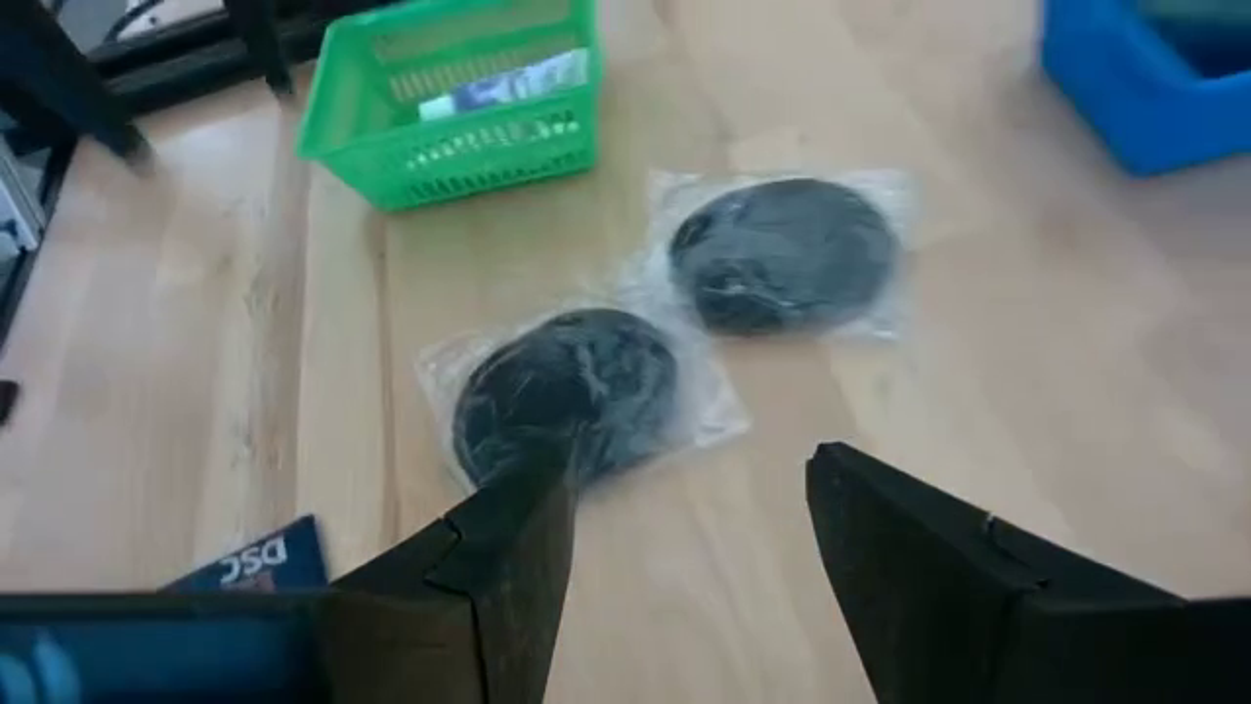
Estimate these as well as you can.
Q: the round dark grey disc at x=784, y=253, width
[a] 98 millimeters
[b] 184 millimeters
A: a
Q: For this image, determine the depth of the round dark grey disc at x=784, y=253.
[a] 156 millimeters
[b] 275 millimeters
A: b
